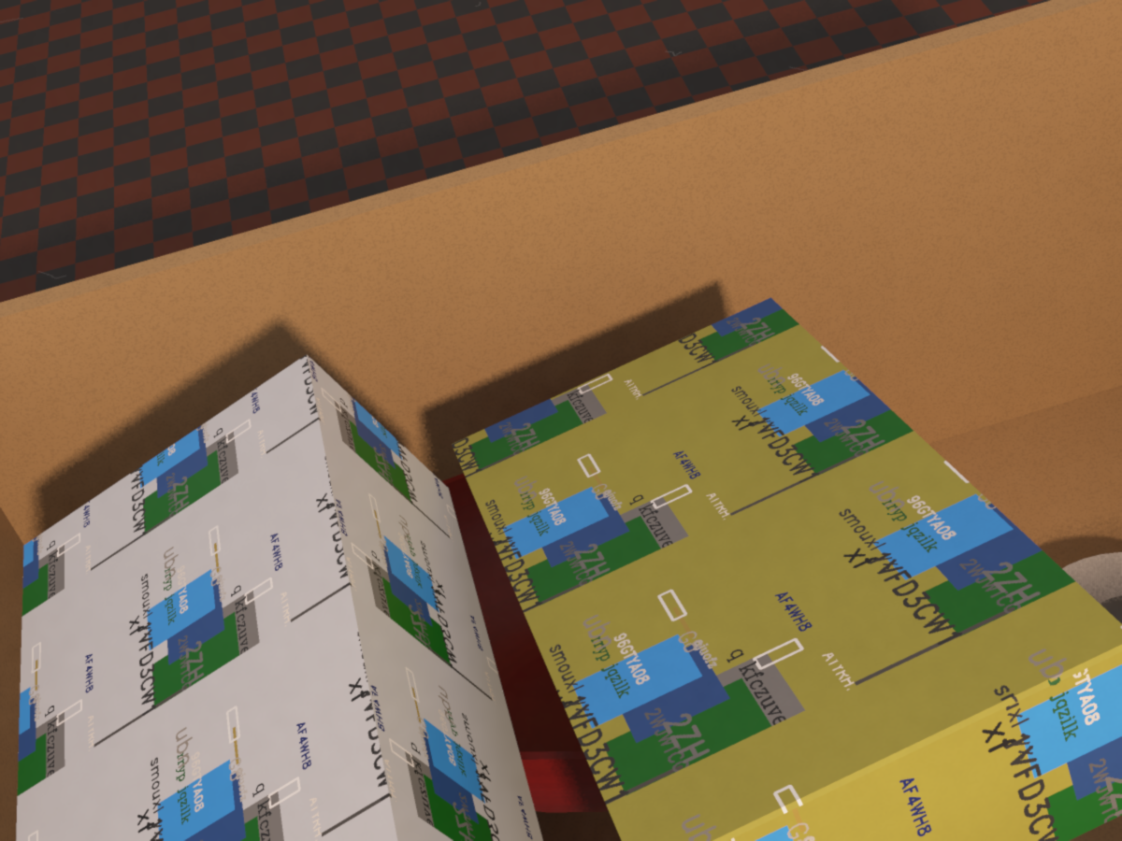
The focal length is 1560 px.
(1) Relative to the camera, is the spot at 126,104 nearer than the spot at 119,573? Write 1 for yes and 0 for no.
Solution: 0
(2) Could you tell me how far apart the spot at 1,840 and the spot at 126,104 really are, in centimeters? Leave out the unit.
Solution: 54.0
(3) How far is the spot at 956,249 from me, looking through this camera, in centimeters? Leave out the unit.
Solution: 51.6
